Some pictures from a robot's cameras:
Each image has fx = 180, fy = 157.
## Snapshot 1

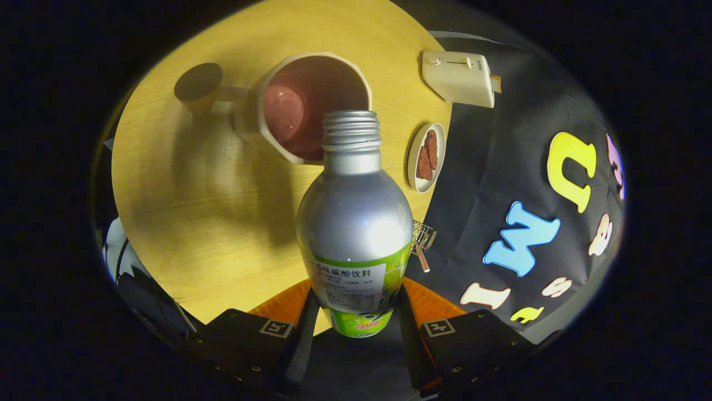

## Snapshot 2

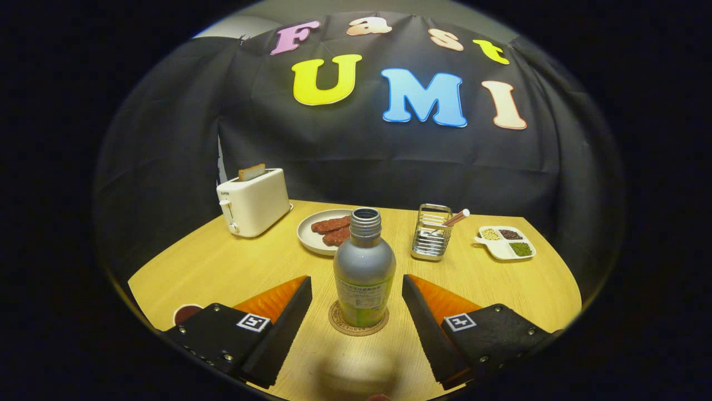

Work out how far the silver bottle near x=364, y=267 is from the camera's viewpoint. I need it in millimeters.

143

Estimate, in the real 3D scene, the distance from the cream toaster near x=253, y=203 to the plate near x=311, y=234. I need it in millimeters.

190

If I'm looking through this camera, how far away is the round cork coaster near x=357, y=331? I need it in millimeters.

200

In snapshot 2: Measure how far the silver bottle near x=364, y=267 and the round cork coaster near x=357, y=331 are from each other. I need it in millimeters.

153

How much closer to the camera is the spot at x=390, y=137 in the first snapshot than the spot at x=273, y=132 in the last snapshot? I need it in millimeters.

400

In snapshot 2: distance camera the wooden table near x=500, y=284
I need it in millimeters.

242

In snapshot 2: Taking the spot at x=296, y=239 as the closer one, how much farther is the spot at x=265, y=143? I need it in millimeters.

334

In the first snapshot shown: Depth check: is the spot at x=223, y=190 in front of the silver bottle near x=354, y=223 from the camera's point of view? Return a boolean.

False

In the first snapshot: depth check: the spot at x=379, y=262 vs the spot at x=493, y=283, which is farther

spot at x=493, y=283

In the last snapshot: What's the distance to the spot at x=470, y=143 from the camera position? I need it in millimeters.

545

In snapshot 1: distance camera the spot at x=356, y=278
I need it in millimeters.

85

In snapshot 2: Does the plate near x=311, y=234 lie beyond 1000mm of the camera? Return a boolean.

False

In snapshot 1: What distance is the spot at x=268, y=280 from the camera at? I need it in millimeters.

257

